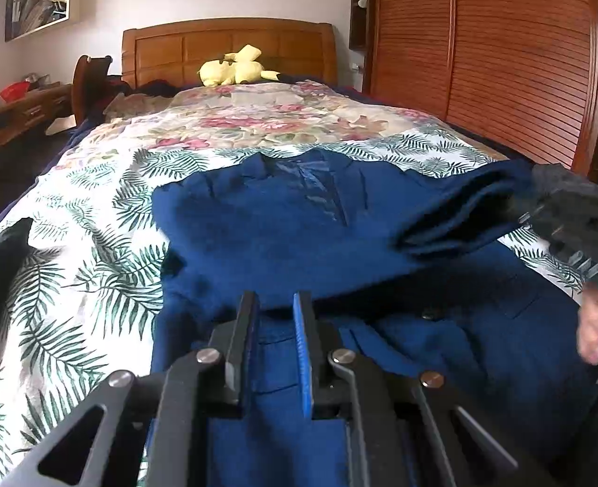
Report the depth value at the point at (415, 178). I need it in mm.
Its depth is about 518mm.

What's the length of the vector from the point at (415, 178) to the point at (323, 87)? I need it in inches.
Straight line: 52.3in.

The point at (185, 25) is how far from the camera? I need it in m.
Roughly 1.337m.

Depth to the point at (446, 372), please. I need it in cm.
Depth: 18.8cm.

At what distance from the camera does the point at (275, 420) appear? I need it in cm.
The camera is 15.9cm from the point at (275, 420).

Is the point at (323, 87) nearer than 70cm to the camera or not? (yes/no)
No.

